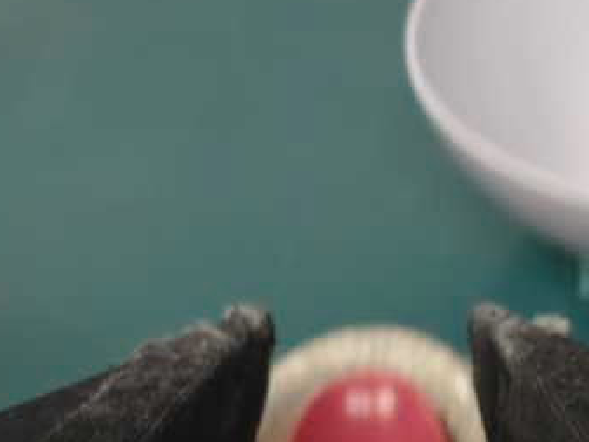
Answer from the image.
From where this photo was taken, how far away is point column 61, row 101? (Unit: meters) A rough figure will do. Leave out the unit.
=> 0.42
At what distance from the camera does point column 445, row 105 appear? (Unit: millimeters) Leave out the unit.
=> 291
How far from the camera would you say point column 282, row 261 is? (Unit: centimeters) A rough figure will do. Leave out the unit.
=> 34
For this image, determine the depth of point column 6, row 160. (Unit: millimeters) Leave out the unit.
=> 398
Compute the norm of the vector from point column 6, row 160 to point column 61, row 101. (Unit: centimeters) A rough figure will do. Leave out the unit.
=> 3
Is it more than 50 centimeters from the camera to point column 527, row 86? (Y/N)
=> N
